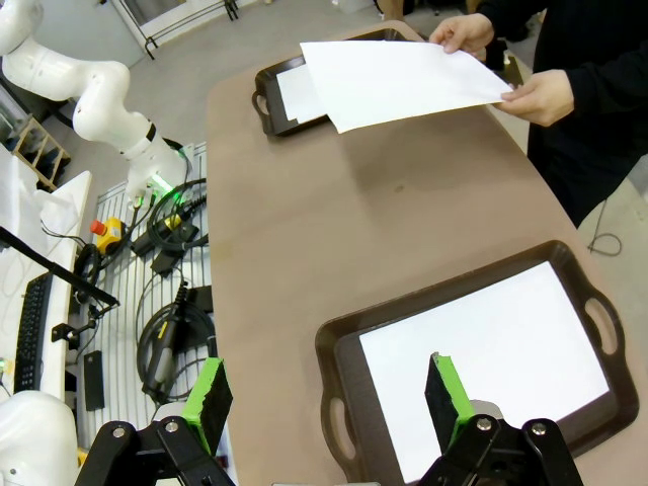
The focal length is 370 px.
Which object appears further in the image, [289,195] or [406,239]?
[289,195]

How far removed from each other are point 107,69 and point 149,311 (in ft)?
1.950

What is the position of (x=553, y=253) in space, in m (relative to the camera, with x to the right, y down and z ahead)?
(0.331, 0.001, 0.457)

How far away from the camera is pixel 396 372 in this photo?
45.8 cm

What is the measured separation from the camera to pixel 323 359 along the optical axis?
474 mm

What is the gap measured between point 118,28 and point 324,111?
442.8cm

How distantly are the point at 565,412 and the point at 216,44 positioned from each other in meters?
4.086

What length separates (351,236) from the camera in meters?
0.585

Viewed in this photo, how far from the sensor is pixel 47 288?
85.1 cm

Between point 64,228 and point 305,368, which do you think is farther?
point 64,228

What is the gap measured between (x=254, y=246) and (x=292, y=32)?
121.06 inches

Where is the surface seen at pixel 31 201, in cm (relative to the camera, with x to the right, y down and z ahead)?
(-97.4, -16.9, 92.5)

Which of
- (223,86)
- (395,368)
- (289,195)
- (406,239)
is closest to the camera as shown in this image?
(395,368)

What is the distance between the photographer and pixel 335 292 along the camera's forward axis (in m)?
0.545

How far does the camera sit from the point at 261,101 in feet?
2.698

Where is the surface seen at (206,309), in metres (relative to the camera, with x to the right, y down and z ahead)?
(-0.256, 0.122, 0.755)

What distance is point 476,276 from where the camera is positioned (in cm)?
47.4

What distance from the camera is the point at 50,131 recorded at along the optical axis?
12.121ft

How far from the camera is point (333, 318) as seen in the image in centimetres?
52.6

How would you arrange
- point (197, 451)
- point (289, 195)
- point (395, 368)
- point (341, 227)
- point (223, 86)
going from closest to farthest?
point (197, 451) < point (395, 368) < point (341, 227) < point (289, 195) < point (223, 86)

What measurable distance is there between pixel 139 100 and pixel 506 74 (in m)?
3.325

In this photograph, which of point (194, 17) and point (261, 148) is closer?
point (261, 148)

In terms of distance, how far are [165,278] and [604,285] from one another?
2.969ft
